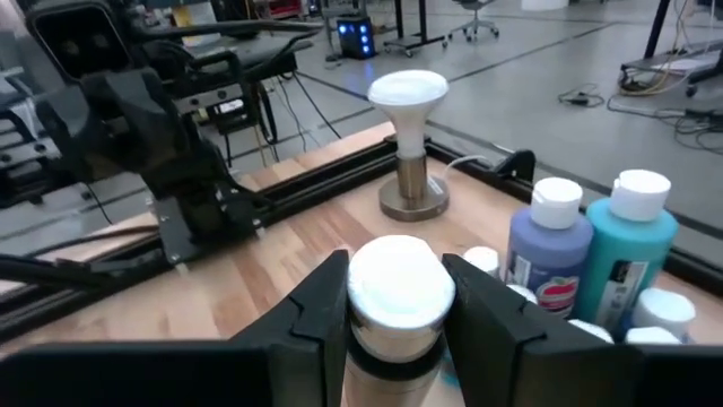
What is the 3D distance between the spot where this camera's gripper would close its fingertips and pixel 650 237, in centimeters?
19.9

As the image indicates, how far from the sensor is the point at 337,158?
663 millimetres

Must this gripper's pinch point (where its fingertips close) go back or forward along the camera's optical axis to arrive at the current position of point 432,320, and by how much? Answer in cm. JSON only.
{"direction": "back", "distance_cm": 2.6}

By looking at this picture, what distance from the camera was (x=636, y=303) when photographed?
0.776 ft

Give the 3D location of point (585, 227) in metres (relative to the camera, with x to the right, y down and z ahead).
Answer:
(0.143, 0.014, 0.233)

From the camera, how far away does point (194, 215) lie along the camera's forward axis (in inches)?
18.25

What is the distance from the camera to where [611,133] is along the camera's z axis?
7.686 feet

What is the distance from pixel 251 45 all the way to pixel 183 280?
711 mm

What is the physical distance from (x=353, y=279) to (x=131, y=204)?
8.989ft

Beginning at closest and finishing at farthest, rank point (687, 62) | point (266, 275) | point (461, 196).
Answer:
point (266, 275) < point (461, 196) < point (687, 62)

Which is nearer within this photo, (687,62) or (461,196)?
(461,196)

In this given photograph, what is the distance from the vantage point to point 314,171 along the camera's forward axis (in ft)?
1.997

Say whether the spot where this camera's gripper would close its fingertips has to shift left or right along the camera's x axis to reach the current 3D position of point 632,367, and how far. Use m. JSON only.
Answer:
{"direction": "right", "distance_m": 0.018}

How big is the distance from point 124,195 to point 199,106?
8.421ft

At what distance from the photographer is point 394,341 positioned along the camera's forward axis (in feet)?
0.284

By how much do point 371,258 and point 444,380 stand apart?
25.7 centimetres

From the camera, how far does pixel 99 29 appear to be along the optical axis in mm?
316

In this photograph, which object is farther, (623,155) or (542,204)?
(623,155)

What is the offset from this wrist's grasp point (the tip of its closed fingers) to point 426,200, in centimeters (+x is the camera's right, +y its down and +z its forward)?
(7.7, -2.5, 38.6)

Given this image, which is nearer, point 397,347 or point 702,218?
point 397,347

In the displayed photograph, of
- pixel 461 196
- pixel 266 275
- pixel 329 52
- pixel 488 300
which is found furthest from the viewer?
pixel 329 52

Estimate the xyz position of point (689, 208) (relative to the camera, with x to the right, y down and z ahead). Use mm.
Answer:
(1520, 16, 1691)

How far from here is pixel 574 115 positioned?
103.34 inches

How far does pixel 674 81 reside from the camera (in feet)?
8.929

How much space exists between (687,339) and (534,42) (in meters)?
4.879

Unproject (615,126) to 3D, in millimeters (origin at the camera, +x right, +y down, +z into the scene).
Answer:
(1680, -523, 2418)
